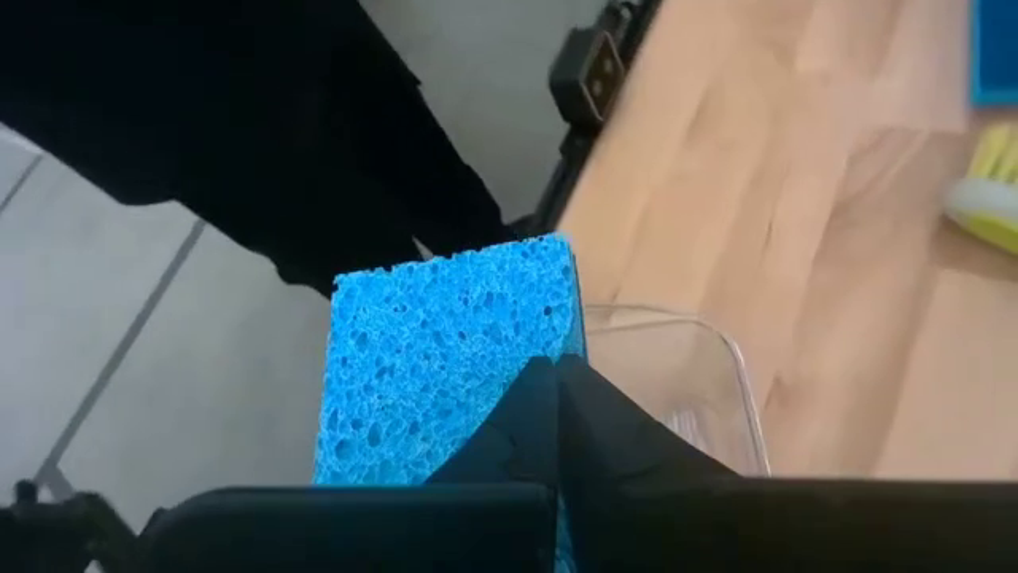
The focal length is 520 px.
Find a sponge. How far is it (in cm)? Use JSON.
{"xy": [438, 366], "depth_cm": 11.8}
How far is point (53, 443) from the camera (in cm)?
181.6
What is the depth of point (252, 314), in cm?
167.7
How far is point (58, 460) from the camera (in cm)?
178.2
